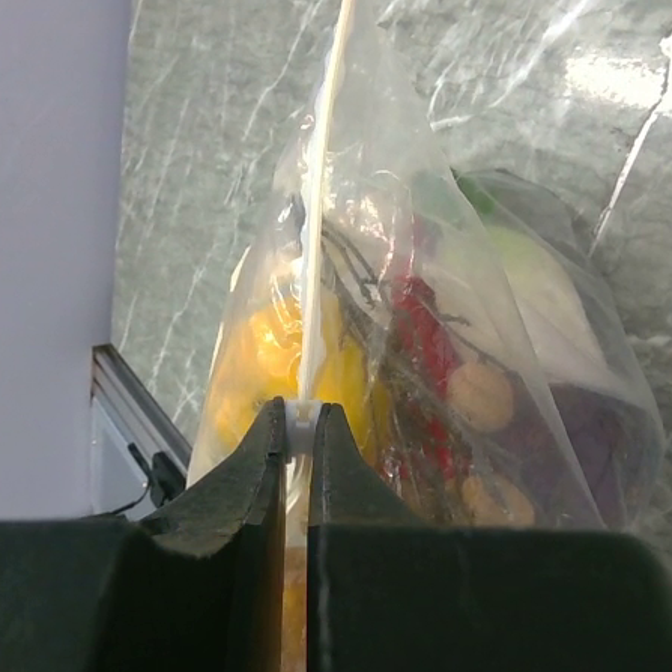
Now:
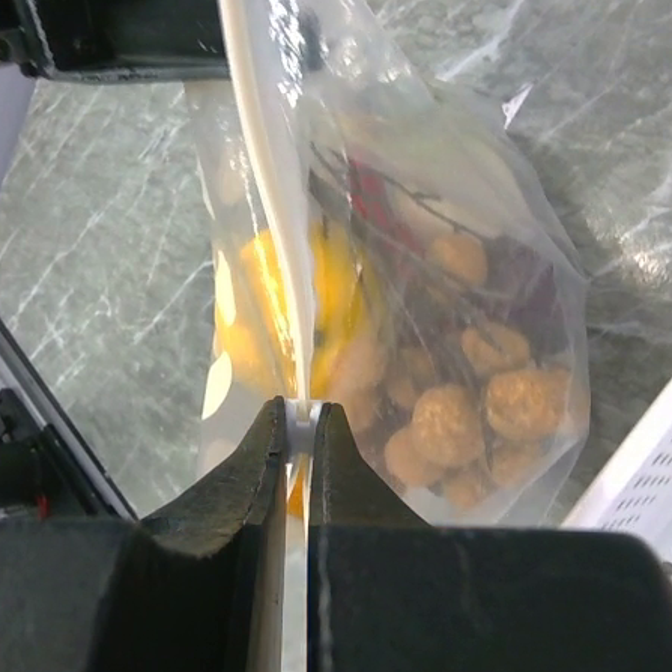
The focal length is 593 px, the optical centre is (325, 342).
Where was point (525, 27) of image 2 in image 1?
out of view
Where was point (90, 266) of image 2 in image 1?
[204, 325]
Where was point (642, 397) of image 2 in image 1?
out of view
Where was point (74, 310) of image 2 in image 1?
[199, 371]
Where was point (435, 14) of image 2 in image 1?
out of view
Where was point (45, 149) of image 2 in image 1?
[143, 208]
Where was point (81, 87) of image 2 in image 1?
[159, 137]
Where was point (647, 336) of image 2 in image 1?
out of view
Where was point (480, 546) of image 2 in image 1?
on the gripper
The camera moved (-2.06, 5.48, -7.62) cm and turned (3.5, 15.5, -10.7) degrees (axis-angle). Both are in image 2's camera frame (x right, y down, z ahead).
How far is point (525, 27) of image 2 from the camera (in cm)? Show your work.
Same point in image 1: out of view, so can't triangulate
Depth by eye ~ 32.5 cm
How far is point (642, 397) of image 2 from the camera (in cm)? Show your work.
Same point in image 1: out of view, so can't triangulate
Depth by eye ~ 28.7 cm
